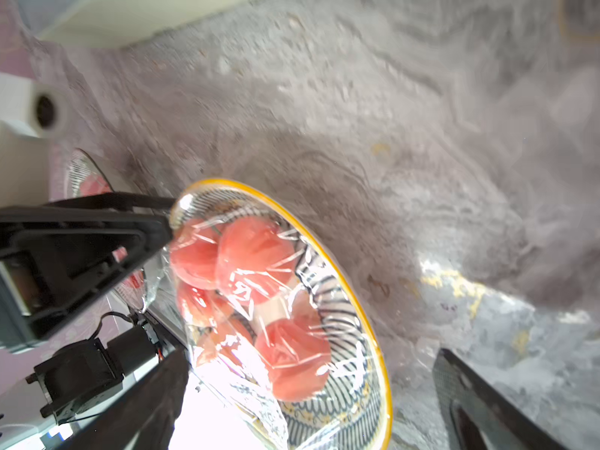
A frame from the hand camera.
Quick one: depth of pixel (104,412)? It's roughly 7 cm from the lens.
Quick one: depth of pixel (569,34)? It's roughly 7 cm from the lens.
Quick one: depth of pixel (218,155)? It's roughly 20 cm from the lens.
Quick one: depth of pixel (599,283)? It's roughly 9 cm from the lens.
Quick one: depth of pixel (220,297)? It's roughly 17 cm from the lens.
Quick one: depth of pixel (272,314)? It's roughly 14 cm from the lens.
